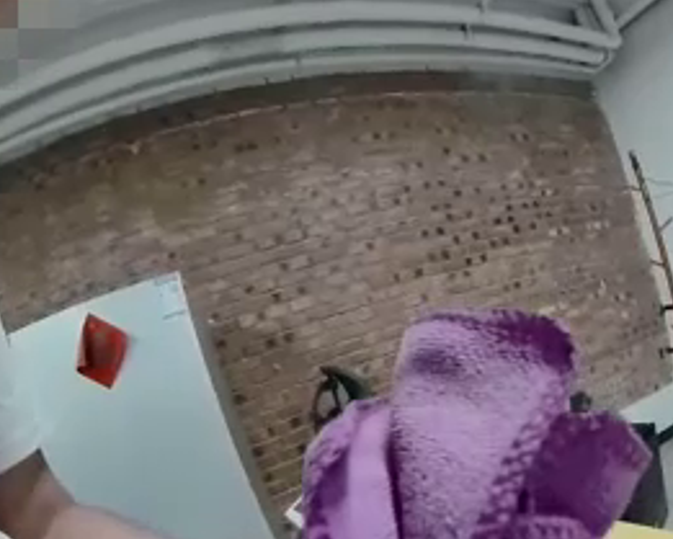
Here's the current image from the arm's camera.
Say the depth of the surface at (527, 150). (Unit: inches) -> 84.4 in.
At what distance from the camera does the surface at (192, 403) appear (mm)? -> 1027 mm.
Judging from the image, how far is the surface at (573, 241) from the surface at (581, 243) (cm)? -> 5.9 cm.
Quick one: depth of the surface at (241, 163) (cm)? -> 188.5 cm.
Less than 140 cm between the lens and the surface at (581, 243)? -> No.
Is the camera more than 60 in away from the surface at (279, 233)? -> Yes.
